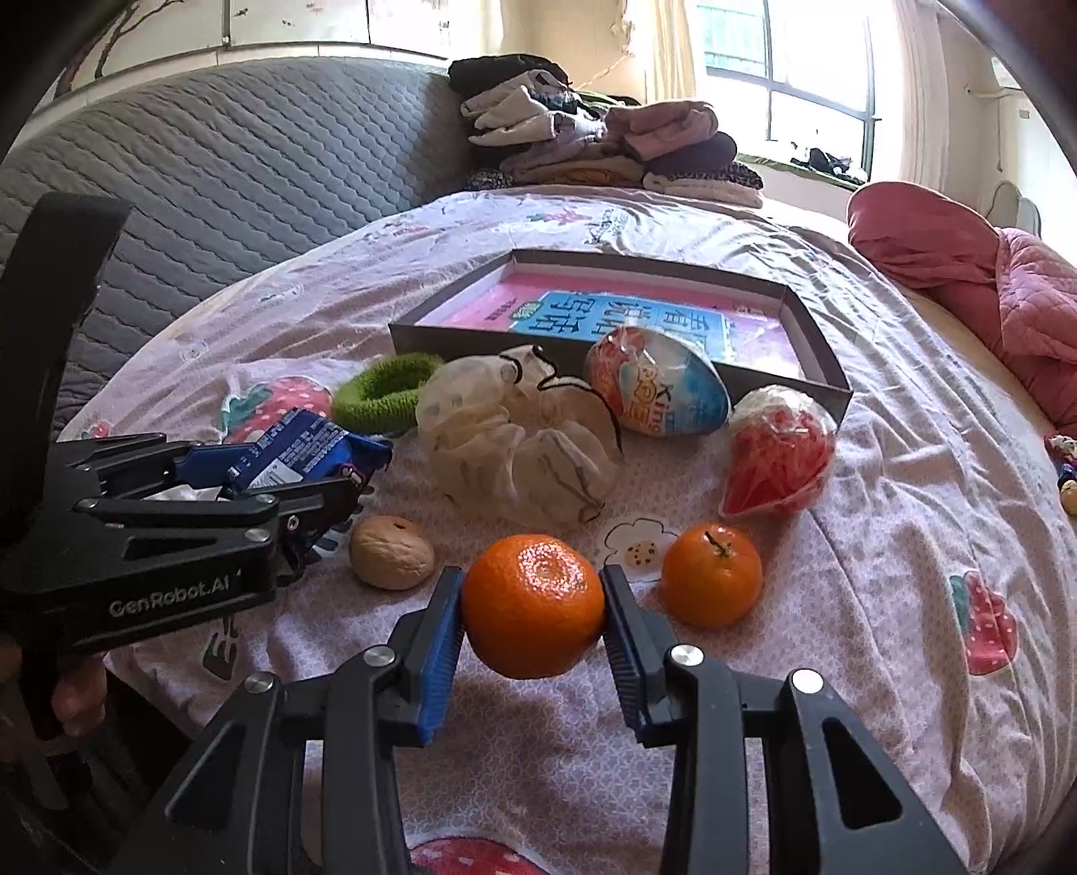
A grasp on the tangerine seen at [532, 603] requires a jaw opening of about 3.6 cm.
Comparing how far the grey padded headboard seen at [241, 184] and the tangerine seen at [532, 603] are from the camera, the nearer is the tangerine.
